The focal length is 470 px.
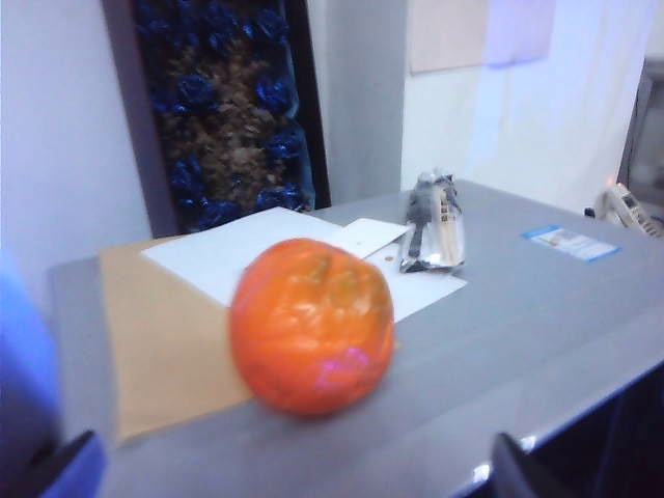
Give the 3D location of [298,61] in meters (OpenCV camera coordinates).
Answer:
(-0.055, -0.241, 0.604)

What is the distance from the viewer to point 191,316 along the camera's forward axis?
0.950 ft

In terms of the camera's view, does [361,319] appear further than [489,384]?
No

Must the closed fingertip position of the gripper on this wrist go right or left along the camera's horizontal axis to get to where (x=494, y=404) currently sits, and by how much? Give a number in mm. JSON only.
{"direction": "right", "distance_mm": 81}

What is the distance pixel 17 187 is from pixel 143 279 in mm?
360

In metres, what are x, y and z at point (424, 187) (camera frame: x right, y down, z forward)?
(0.088, -0.066, 0.492)

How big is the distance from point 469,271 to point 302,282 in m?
0.192

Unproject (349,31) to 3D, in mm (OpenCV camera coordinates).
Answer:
(11, -316, 684)

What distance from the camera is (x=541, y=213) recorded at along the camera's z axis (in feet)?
1.515

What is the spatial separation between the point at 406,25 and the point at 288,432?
0.532 m

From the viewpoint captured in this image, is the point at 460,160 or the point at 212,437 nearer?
the point at 212,437

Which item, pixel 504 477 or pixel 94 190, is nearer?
pixel 504 477

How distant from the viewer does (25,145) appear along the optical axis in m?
0.563

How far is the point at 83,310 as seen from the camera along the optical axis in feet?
0.995

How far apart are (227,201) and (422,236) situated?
282mm

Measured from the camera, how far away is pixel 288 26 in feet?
1.934

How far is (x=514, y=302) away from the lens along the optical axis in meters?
0.306

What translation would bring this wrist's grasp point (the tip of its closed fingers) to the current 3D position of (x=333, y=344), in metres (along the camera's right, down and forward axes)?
(0.006, -0.001, 0.087)

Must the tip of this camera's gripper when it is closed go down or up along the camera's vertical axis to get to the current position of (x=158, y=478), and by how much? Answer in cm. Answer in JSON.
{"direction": "down", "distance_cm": 5.2}

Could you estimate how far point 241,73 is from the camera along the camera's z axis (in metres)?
0.592

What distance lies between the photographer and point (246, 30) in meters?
0.582

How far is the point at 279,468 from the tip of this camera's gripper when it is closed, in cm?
10.8

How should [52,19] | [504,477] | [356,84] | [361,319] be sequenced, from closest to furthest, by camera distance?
[504,477] → [361,319] → [52,19] → [356,84]

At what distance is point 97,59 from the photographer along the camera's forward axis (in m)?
0.570

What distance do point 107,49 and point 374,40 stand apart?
33.8 centimetres

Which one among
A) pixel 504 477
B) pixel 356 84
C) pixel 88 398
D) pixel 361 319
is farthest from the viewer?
pixel 356 84

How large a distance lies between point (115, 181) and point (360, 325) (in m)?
0.551
